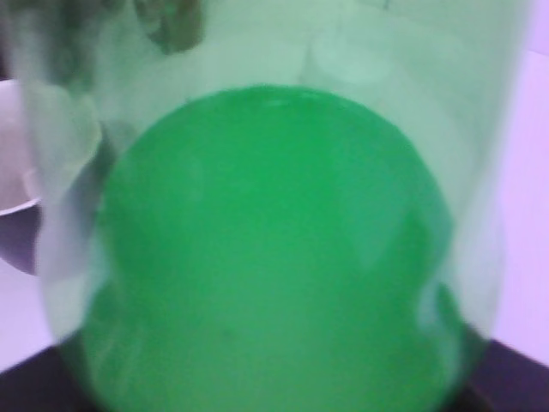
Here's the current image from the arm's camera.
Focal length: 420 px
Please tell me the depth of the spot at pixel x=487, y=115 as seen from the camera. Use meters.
Maybe 0.275 m.

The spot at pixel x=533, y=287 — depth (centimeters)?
About 22.2 cm.

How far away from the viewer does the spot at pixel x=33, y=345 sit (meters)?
0.201 m.

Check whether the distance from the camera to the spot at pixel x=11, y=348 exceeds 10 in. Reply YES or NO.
NO

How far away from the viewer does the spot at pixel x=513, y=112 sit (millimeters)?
Approximately 273 mm.

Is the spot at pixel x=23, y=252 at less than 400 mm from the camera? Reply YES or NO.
YES

